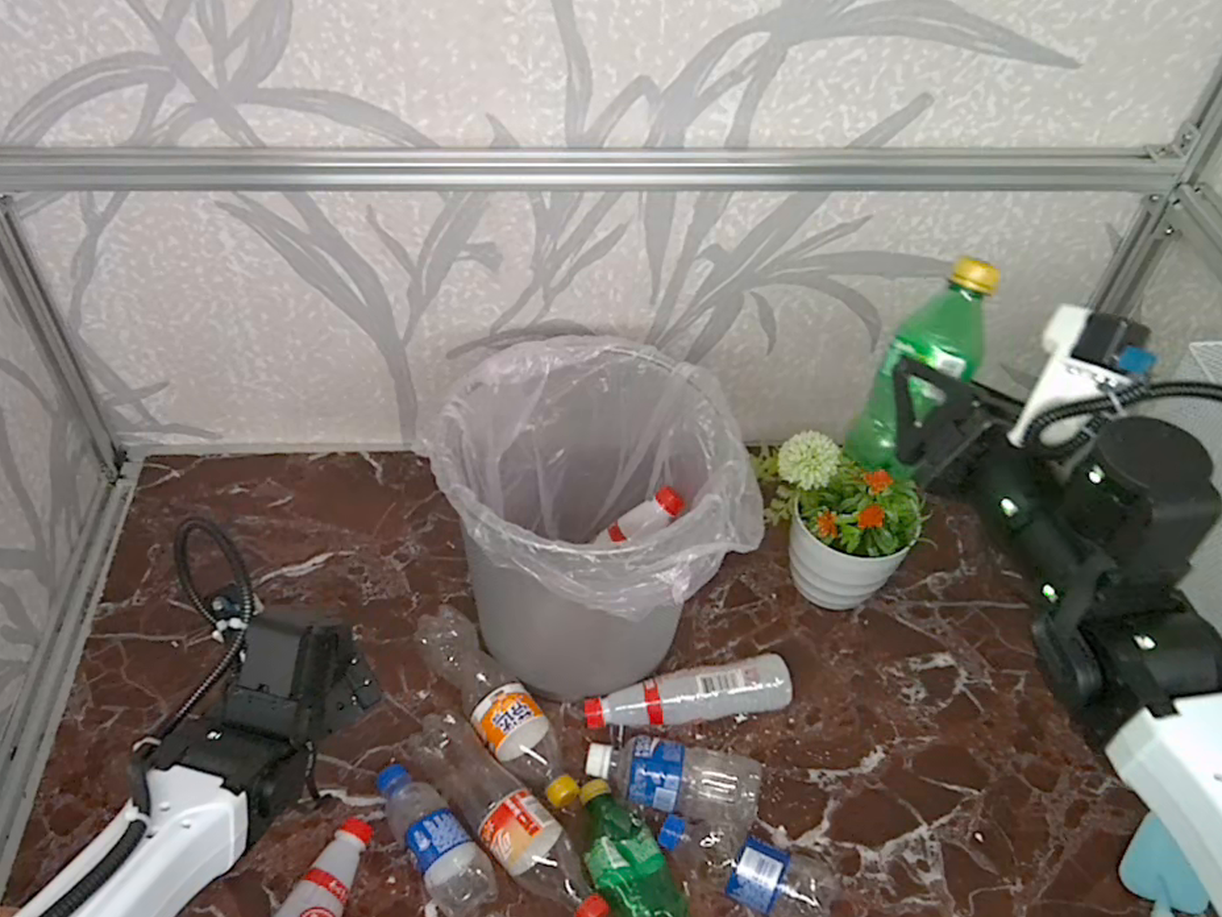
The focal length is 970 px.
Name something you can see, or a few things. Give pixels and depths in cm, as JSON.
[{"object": "small bottle blue cap", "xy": [443, 849], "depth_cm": 85.2}, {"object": "clear plastic bin liner", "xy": [605, 476], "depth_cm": 102.3}, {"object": "green soda bottle", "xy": [627, 859], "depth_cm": 86.1}]
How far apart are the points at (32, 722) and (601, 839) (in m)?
0.619
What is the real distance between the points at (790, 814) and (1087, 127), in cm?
73.3
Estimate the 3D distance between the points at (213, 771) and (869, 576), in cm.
71.1
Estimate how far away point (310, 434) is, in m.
1.256
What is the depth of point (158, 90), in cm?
92.1
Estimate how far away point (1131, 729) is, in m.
0.508
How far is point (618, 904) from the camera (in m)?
0.843
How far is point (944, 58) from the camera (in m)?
0.907
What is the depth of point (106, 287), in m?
1.082
